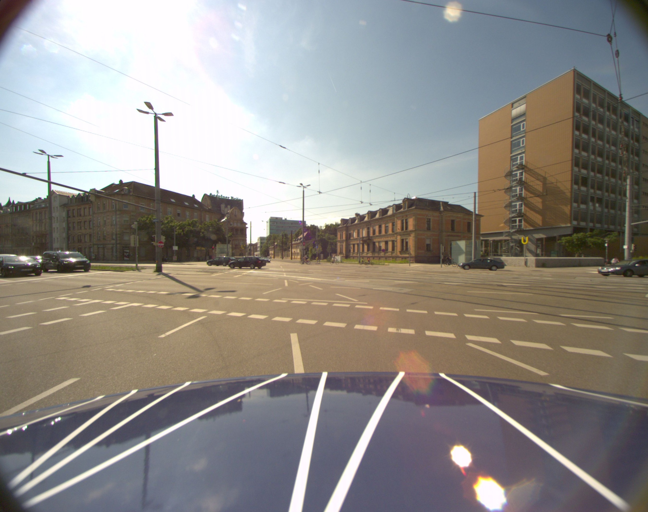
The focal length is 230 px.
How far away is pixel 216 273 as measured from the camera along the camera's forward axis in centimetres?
2063

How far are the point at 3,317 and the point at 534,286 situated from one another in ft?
69.1

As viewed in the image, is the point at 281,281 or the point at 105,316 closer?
the point at 105,316

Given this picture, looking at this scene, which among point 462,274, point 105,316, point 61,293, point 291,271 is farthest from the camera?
point 291,271

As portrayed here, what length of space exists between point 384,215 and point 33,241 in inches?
4021

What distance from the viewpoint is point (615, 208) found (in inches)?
2088

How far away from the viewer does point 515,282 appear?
1406 centimetres

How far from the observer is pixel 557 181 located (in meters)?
46.6

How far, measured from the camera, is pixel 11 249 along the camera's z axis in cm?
7409

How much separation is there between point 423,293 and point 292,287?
6115mm

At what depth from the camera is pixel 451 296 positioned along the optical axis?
30.6ft

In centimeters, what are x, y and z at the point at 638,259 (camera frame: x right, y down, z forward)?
(4996, 16, 3630)

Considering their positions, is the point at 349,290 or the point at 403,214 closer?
the point at 349,290

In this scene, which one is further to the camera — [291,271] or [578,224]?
[578,224]

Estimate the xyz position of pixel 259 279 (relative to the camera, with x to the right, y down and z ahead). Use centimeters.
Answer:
(-457, 142, 1583)

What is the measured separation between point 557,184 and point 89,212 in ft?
349

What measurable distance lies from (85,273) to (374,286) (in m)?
24.6

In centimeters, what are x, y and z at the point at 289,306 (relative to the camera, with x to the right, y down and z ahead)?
(-118, 155, 745)

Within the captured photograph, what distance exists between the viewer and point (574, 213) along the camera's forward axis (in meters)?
46.1

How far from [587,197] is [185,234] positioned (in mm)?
91839

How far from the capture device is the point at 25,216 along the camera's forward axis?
6978cm

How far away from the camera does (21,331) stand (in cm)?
526

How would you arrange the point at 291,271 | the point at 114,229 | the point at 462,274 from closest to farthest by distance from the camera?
the point at 462,274
the point at 291,271
the point at 114,229
